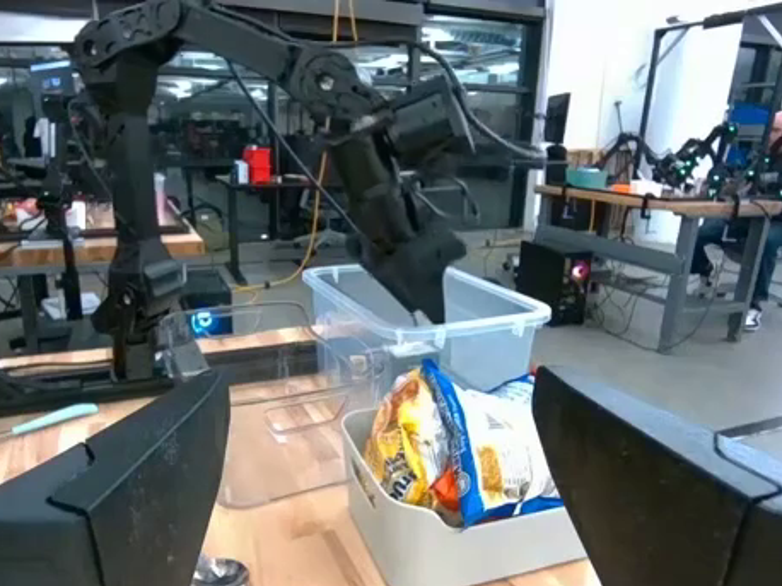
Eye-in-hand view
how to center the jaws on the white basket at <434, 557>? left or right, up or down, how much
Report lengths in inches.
Right 2.0 inches / down 9.3 inches
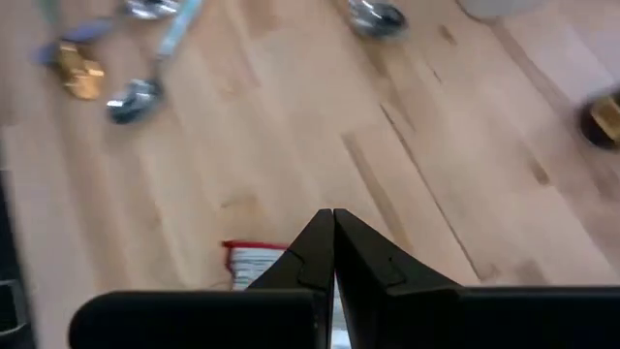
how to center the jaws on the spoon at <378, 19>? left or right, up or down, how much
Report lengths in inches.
Right 1.9 inches / up 3.3 inches
